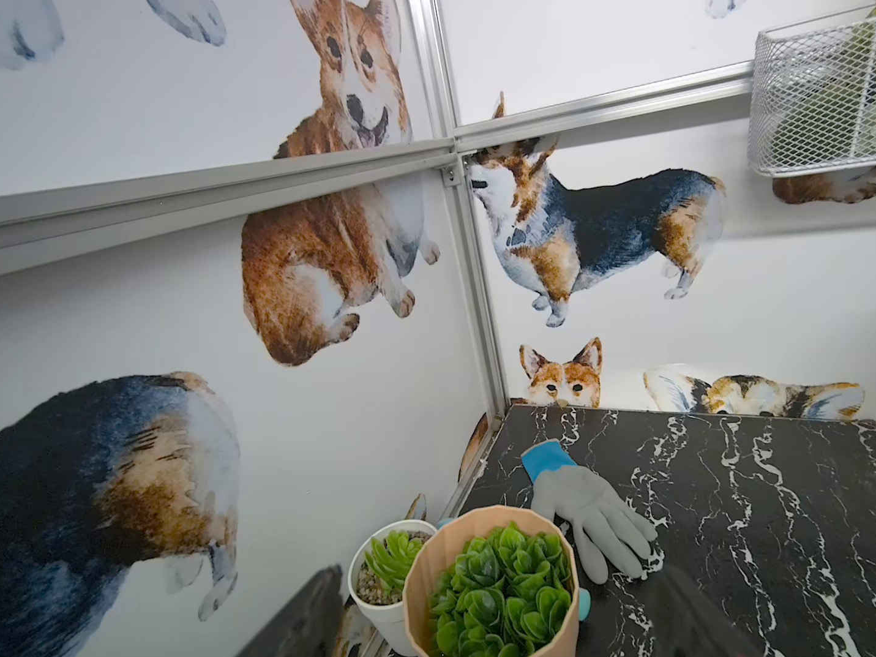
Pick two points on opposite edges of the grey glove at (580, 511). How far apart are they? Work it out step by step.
True size ≈ 21.8 cm
Edges: (523, 454), (642, 573)
Size in the image = √((642 - 523)² + (573 - 454)²) = 168 px
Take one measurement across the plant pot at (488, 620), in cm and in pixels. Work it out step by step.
True size ≈ 12.4 cm
Edges: (405, 620), (578, 620)
Size in the image = 578 - 405 = 173 px
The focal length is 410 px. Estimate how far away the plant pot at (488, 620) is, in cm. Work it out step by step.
Distance from the camera = focal length × true size / size in the image = 410 × 12.4 / 173 = 29.4 cm
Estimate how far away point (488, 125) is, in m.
0.558
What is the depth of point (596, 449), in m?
0.599
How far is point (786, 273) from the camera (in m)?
0.544
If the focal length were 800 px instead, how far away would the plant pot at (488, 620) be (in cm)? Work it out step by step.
Distance from the camera = focal length × true size / size in the image = 800 × 12.4 / 173 = 57.3 cm
